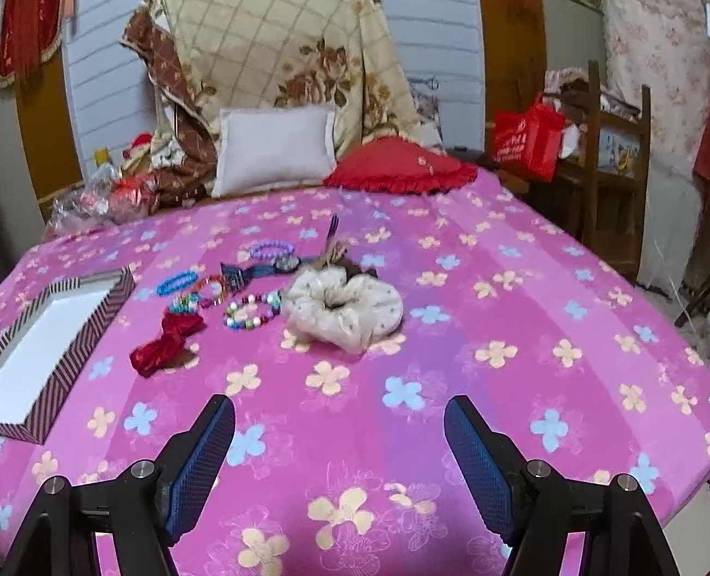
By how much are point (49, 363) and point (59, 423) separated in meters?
0.14

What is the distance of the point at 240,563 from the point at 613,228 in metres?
1.58

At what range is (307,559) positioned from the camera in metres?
0.16

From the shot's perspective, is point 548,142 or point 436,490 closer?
point 436,490

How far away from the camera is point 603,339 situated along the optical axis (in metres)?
0.32

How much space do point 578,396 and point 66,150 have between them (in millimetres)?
1813

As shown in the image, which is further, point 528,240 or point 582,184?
point 582,184

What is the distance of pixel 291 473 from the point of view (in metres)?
0.22

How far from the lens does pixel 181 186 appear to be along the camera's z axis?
0.95m

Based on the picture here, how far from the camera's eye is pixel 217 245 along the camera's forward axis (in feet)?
1.95

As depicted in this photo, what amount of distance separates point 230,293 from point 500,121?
4.436 ft

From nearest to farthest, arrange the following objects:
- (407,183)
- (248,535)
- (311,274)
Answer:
(248,535) → (311,274) → (407,183)

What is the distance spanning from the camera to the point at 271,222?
2.208 ft

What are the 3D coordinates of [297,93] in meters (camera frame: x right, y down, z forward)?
(-0.199, -0.727, 1.083)

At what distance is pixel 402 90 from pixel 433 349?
1034 mm

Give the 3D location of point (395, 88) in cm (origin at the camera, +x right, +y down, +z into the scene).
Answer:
(15.2, -70.4, 102.7)

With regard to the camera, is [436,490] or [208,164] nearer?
[436,490]

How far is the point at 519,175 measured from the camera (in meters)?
1.13

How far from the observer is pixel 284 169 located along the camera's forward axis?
101.7cm

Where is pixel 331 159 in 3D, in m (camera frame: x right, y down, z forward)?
(-0.076, -0.432, 1.070)

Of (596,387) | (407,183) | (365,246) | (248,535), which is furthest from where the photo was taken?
(407,183)

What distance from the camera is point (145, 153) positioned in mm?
1002

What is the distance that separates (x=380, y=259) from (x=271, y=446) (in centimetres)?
32.9
